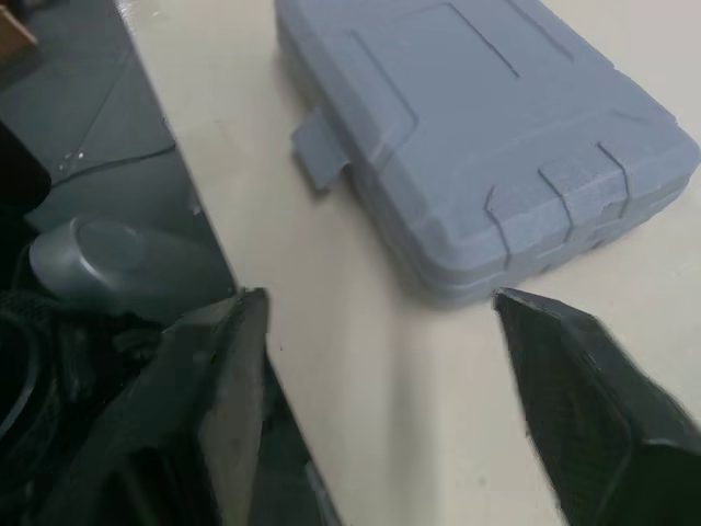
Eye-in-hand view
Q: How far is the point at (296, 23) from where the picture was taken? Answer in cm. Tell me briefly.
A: Along the camera's viewing axis, the point at (296, 23) is 21.2 cm out.
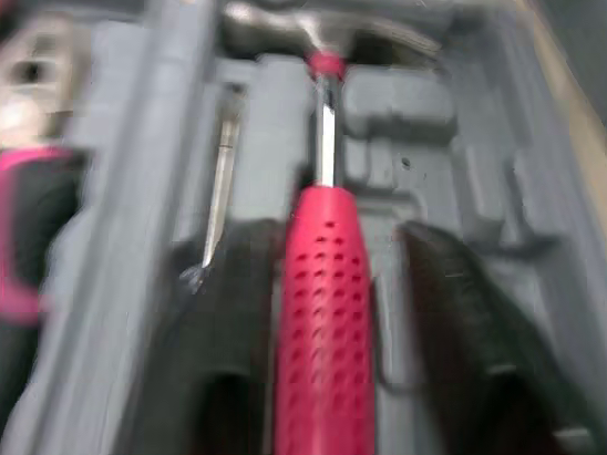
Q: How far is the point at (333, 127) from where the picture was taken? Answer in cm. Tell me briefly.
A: Along the camera's viewing axis, the point at (333, 127) is 11.9 cm out.
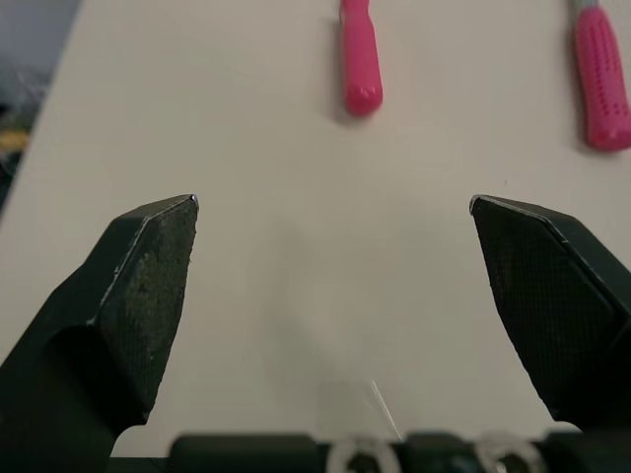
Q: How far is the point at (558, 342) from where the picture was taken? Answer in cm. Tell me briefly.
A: Along the camera's viewing axis, the point at (558, 342) is 6.5 cm out.
